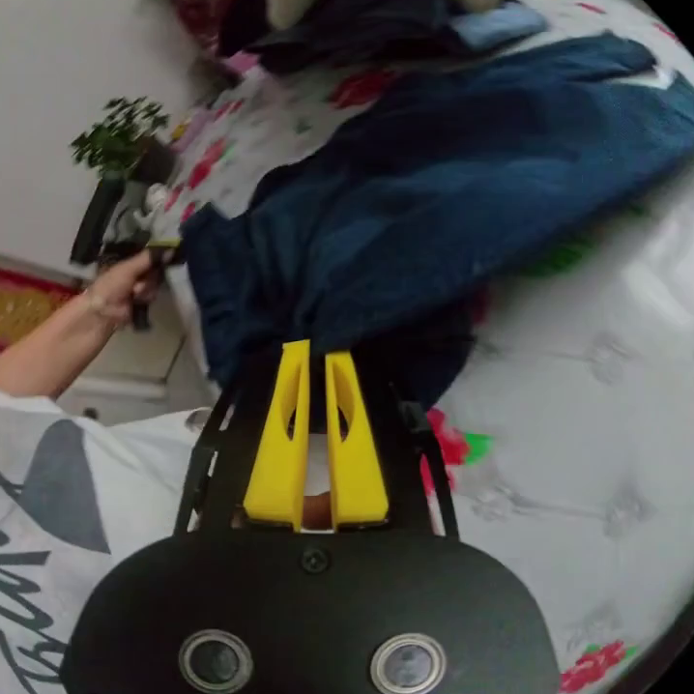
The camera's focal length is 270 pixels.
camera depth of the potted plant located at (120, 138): 59.8 cm
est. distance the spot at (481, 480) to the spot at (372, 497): 15.4 cm
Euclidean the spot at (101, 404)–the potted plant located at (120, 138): 177.9 cm
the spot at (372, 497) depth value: 6.2 cm
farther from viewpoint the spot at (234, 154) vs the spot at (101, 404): the spot at (101, 404)
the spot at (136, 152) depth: 64.8 cm
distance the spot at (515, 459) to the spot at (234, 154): 75.3 cm
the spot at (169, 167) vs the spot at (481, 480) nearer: the spot at (481, 480)
